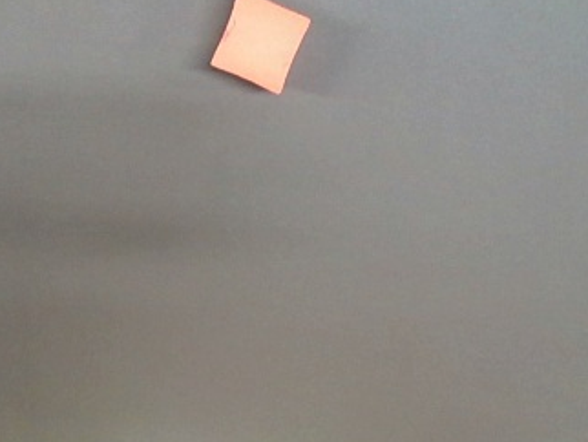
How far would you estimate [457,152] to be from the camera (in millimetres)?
642

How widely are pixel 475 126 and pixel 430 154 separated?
4.5 cm

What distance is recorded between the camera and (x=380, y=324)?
69.2 cm

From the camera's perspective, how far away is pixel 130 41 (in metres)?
0.601

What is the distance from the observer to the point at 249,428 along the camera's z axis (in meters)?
0.726

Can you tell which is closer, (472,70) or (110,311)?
(472,70)

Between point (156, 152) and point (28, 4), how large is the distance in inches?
6.50

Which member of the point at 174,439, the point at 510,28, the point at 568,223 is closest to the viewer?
the point at 510,28

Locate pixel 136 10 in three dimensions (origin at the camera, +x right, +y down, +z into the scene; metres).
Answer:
(-0.134, -0.178, 0.593)

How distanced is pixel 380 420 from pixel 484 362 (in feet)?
0.393

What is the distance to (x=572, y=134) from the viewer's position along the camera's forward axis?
0.640 meters

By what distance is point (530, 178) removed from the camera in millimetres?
651

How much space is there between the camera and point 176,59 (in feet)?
1.993

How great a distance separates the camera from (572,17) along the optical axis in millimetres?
609

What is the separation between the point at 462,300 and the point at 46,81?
17.07 inches

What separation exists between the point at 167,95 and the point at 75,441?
1.246 feet

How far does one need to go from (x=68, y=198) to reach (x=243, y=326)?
0.208m

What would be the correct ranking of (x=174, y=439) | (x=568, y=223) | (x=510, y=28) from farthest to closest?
(x=174, y=439)
(x=568, y=223)
(x=510, y=28)

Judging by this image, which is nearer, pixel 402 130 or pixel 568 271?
pixel 402 130

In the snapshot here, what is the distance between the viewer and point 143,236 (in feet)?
2.154

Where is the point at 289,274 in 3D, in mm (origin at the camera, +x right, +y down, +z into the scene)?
(-5, 51, 673)

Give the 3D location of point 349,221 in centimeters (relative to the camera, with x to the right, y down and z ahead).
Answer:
(5.0, 0.1, 65.9)
